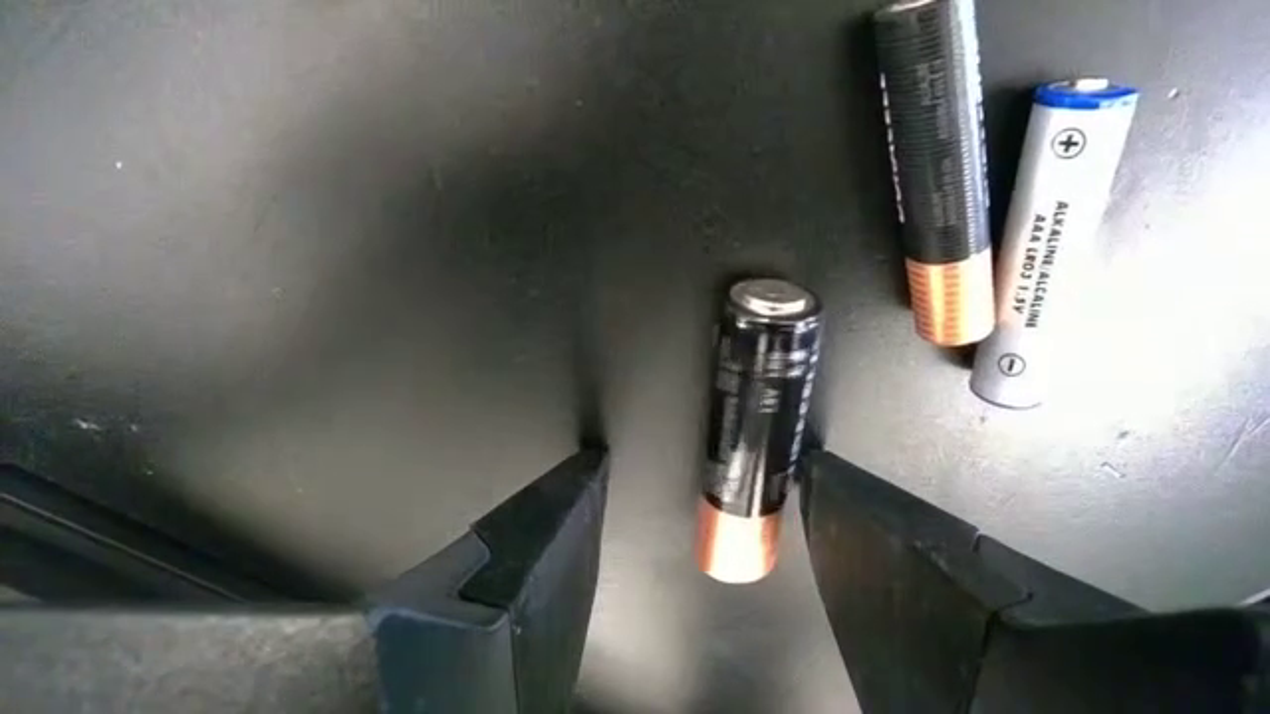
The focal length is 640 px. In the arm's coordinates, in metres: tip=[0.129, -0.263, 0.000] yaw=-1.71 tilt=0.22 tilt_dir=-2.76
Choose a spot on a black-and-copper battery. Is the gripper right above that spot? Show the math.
Black-and-copper battery: pixel (768, 328)
Spot straight below the gripper: (700, 476)
Error right in the picture: about 0.007 m
Error up in the picture: about 0.032 m
Picture right, in the arm's axes = (cos(yaw), sin(yaw)) = (cos(-1.71), sin(-1.71)) = (-0.139, -0.990)
Picture up, in the arm's axes = (-sin(yaw), cos(yaw)) = (0.990, -0.139)
Move = error right * picture right + error up * picture up = 0.007 * (-0.139, -0.990) + 0.032 * (0.990, -0.139) = (0.031, -0.011) m
Goal = tip + move = (0.129, -0.263) + (0.031, -0.011) = (0.160, -0.274) m
Length of the move = sqrt(0.031^2 + (-0.011)^2) = 0.033 m
Lined up (within 0.02 m)? 0.033 >= 0.02, so no
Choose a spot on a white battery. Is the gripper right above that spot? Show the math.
White battery: pixel (1082, 108)
Spot straight below the gripper: (700, 476)
Error right in the picture: about 0.041 m
Error up in the picture: about 0.059 m
Picture right, in the arm's axes = (cos(yaw), sin(yaw)) = (cos(-1.71), sin(-1.71)) = (-0.139, -0.990)
Picture up, in the arm's axes = (-sin(yaw), cos(yaw)) = (0.990, -0.139)
Move = error right * picture right + error up * picture up = 0.041 * (-0.139, -0.990) + 0.059 * (0.990, -0.139) = (0.053, -0.049) m
Goal = tip + move = (0.129, -0.263) + (0.053, -0.049) = (0.182, -0.312) m
Length of the move = sqrt(0.053^2 + (-0.049)^2) = 0.072 m
Lined up (within 0.02 m)? 0.072 >= 0.02, so no
